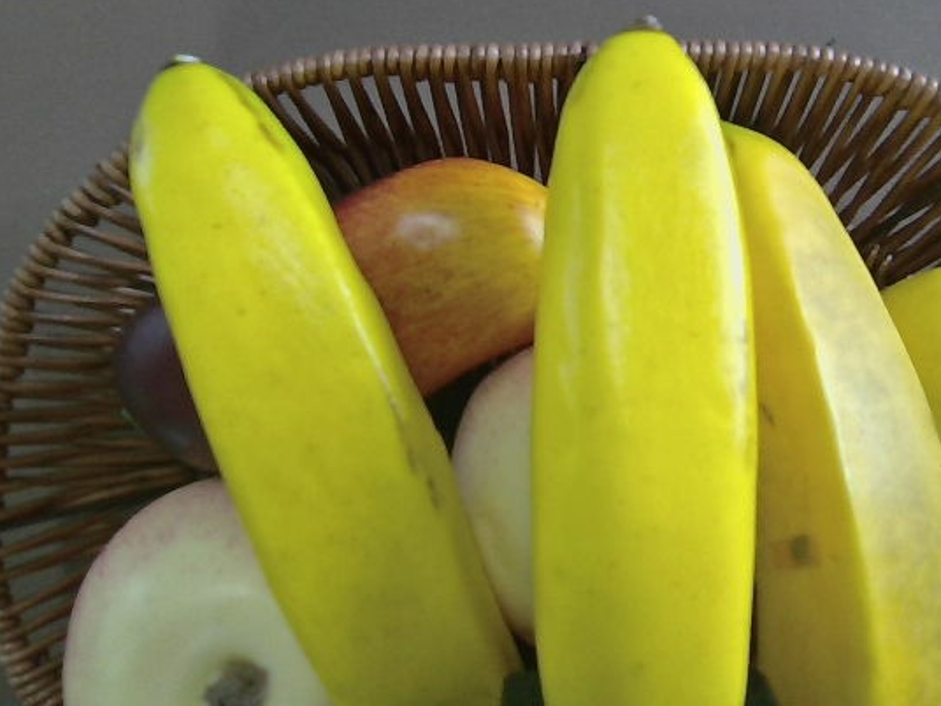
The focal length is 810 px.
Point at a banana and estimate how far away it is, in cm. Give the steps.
Location: (334, 461)
Edge pixels: (209, 438), (399, 357)
Size in the image = sqrt((399 - 209)^2 + (438 - 357)^2) = 207 px
Real size ≈ 3.7 cm
Depth = focal length * real size / size in the image = 810 * 3.7 / 207 = 14.5 cm
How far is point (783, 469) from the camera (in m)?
0.158
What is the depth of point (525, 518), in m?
0.167
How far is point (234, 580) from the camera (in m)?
0.174
